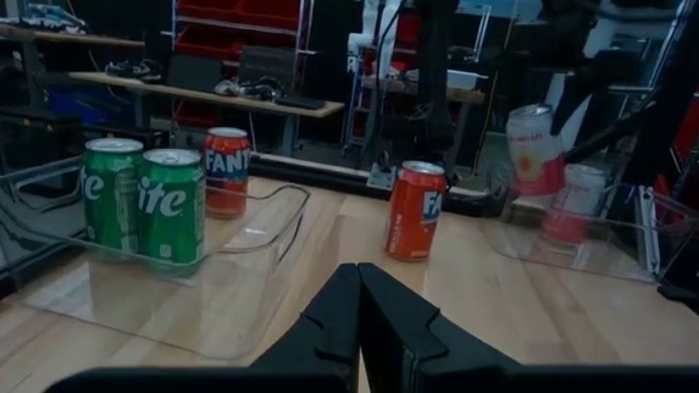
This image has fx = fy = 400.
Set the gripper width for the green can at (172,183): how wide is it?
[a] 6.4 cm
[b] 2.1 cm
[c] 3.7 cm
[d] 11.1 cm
a
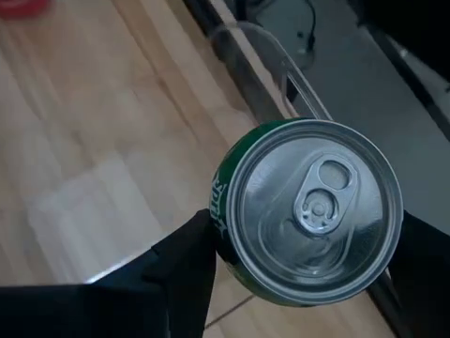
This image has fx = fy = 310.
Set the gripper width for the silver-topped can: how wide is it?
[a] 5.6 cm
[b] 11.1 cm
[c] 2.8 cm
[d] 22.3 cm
a
